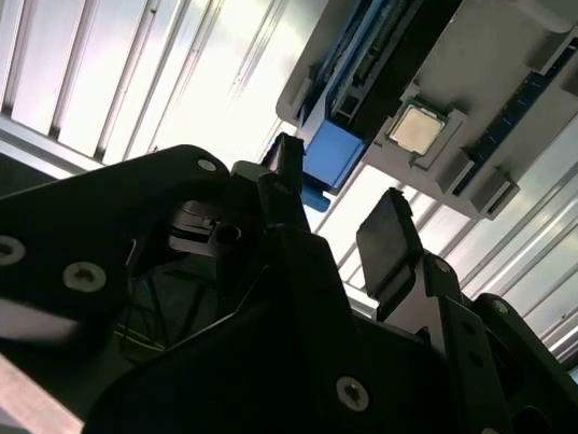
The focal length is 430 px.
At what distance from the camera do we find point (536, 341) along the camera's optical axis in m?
0.105

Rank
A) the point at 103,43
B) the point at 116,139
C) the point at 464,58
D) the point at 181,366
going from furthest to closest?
1. the point at 116,139
2. the point at 103,43
3. the point at 464,58
4. the point at 181,366

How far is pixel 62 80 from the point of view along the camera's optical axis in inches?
13.70

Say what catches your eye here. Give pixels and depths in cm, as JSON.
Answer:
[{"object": "blue carrier", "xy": [335, 155], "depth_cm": 19.1}]

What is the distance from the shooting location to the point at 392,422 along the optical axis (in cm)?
7.0

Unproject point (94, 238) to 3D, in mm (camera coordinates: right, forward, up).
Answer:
(-33, 74, -4)

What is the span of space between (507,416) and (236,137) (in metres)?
0.316

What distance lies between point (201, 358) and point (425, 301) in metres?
0.060

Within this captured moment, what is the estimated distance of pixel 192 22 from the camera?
1.041 feet

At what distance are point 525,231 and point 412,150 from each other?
14.7 cm

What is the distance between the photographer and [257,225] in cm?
10.4

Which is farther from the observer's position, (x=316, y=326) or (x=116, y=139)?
(x=116, y=139)

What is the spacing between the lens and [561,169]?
352mm

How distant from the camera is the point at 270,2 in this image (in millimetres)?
306

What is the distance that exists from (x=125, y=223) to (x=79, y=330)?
0.024 meters

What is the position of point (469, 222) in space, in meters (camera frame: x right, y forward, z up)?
(0.167, 0.385, -0.005)

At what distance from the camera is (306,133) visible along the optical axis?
215 millimetres

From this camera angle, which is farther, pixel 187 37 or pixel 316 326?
pixel 187 37
